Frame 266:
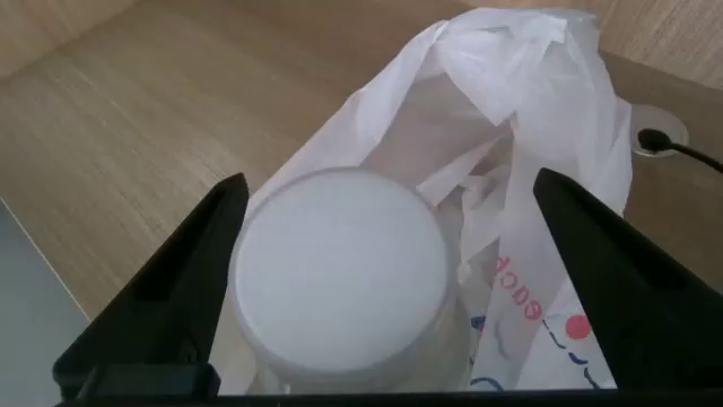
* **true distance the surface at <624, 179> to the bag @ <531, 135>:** 2.6 in
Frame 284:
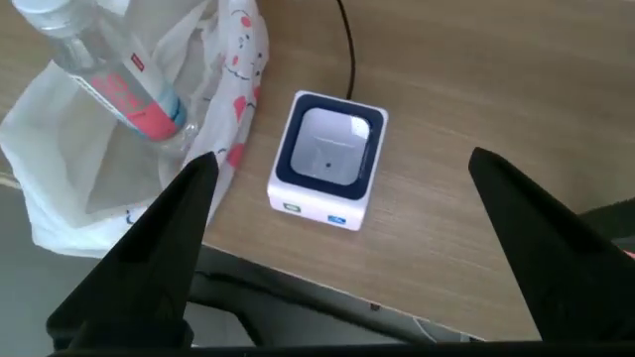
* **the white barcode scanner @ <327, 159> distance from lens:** 11.8 in
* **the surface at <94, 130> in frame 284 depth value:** 13.7 in
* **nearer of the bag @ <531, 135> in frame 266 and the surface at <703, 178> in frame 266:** The bag @ <531, 135> in frame 266
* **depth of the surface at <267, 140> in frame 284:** 14.7 in
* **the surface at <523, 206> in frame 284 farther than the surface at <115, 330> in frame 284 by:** 1.1 in
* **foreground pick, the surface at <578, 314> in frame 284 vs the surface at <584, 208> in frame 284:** The surface at <578, 314> in frame 284
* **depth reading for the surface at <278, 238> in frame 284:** 13.2 in
